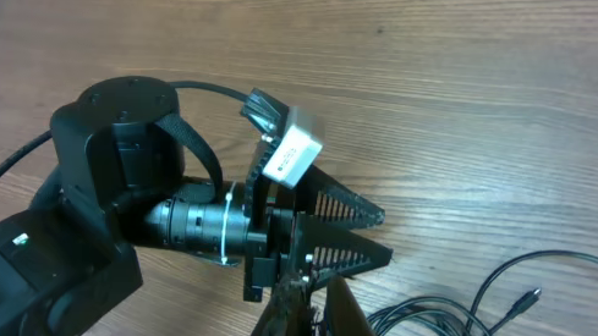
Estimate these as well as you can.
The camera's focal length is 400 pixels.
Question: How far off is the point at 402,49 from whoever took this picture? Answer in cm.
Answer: 48.6 cm.

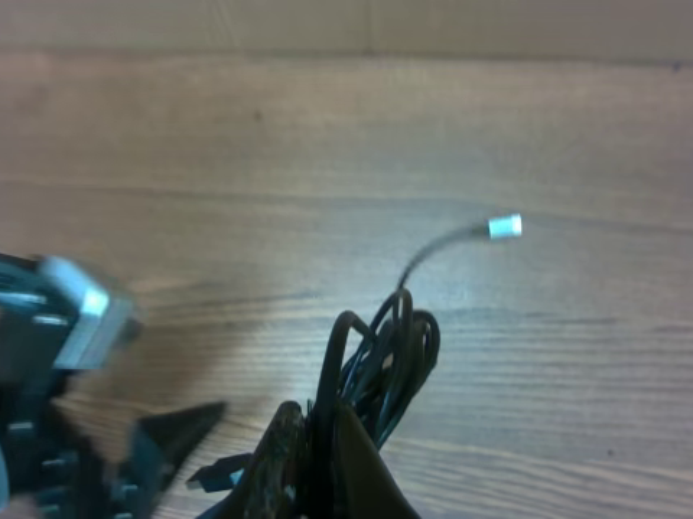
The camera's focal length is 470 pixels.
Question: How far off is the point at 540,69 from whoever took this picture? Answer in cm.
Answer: 47.3 cm.

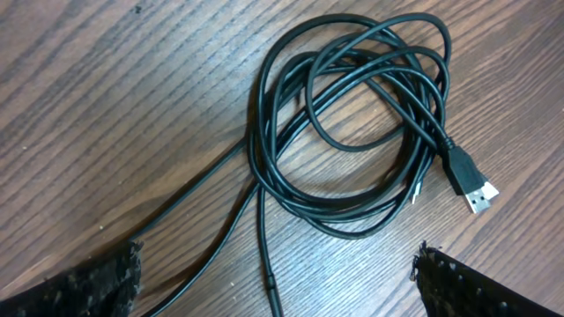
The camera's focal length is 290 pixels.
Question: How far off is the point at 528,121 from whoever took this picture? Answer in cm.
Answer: 22.1 cm.

